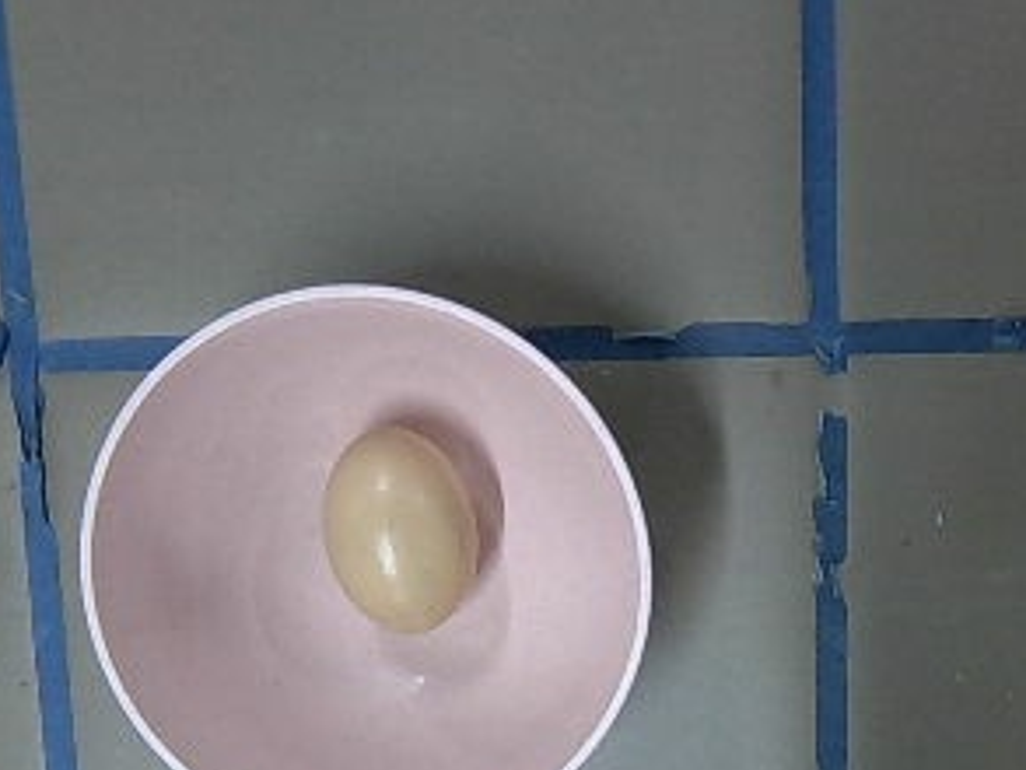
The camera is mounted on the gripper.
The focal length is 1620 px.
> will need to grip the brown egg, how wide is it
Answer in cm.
4.2 centimeters.
